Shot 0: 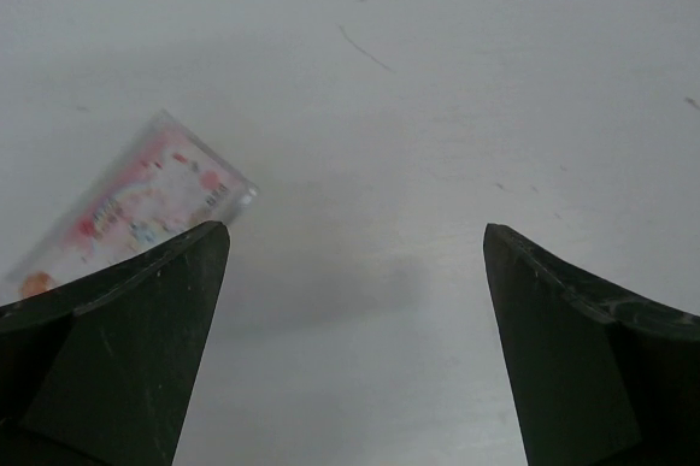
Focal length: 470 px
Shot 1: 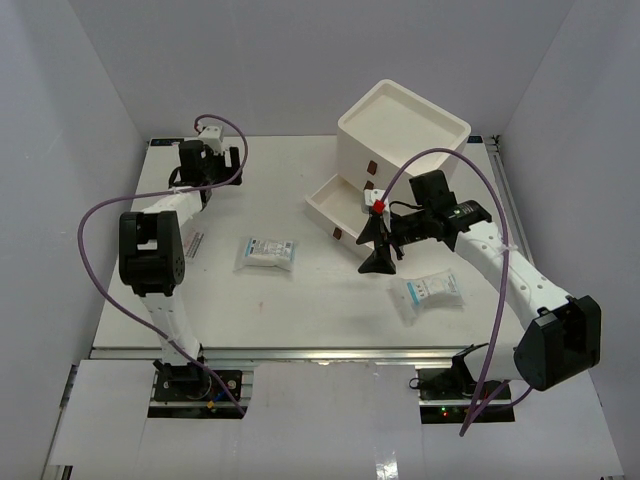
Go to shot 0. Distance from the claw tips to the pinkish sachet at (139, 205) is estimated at 0.14m.
